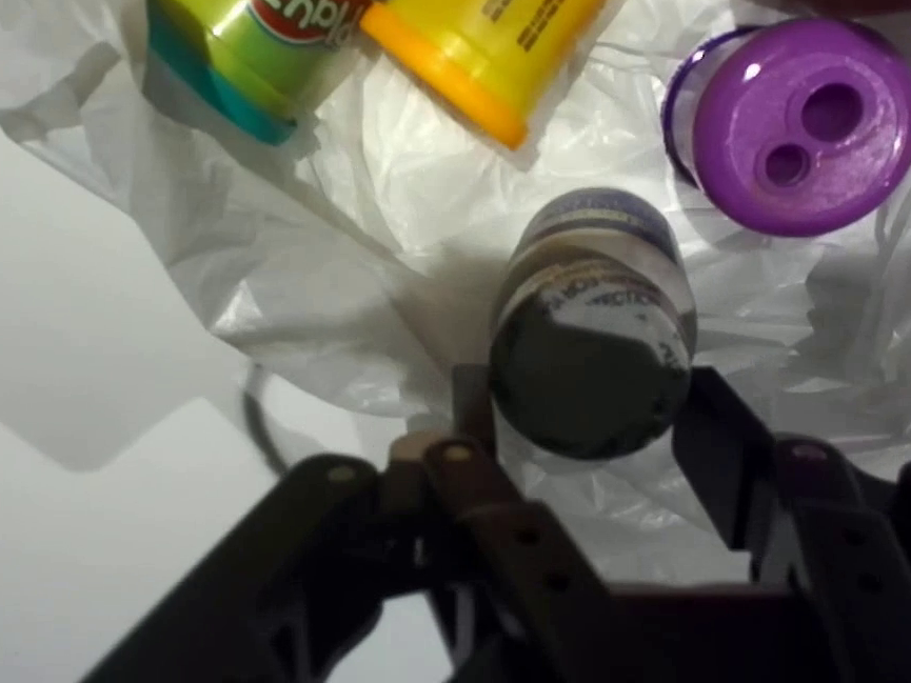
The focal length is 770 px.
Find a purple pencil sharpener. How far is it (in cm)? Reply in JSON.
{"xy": [797, 126], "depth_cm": 15.8}
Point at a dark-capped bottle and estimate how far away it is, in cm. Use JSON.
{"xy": [594, 332], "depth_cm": 14.4}
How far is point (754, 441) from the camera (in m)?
0.132
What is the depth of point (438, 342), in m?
0.217
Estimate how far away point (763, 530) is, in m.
0.126
